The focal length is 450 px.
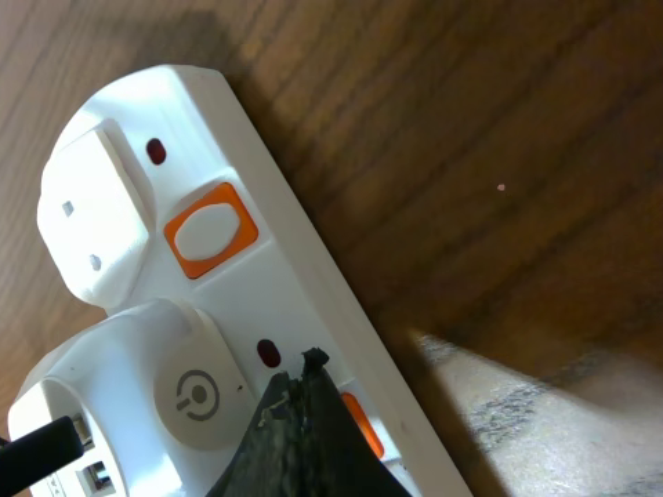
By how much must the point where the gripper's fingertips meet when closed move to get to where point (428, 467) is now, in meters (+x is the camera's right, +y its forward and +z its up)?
(0.031, 0.006, -0.013)

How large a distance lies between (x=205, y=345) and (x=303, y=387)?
0.070 ft

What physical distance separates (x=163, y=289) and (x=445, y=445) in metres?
0.078

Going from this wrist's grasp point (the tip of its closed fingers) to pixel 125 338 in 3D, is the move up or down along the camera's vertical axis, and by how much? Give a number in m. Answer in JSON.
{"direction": "up", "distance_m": 0.017}

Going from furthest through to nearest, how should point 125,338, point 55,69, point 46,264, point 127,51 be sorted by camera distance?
point 46,264 > point 55,69 > point 127,51 > point 125,338

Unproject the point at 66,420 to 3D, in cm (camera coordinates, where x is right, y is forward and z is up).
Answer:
(-4.8, 7.7, -3.2)

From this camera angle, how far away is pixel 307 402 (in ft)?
0.266

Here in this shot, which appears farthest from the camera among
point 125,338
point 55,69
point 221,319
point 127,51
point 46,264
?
point 46,264

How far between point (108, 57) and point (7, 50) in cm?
6.9

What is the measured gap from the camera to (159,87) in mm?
102

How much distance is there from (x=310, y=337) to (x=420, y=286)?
27mm

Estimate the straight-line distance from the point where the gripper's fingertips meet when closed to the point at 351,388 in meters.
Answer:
0.015

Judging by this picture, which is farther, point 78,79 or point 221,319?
point 78,79

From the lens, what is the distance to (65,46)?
149mm

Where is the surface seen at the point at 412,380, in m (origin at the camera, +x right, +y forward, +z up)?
(0.019, 0.110, -0.032)

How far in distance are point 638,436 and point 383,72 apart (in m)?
0.086

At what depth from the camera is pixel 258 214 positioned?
100 millimetres

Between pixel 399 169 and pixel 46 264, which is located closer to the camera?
pixel 399 169

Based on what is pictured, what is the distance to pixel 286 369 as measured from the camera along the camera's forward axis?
0.099 metres

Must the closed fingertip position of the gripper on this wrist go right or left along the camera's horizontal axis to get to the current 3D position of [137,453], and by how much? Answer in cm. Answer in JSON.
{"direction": "left", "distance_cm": 2.4}

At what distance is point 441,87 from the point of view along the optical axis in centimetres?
9.1

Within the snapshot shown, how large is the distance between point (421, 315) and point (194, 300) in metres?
0.054

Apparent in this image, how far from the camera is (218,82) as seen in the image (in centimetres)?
11.3

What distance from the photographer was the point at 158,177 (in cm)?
10.4

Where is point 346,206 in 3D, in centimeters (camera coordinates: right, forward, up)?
(0.3, 10.8, 1.0)

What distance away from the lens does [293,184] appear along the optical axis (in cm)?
11.4

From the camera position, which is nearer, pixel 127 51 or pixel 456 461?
pixel 456 461
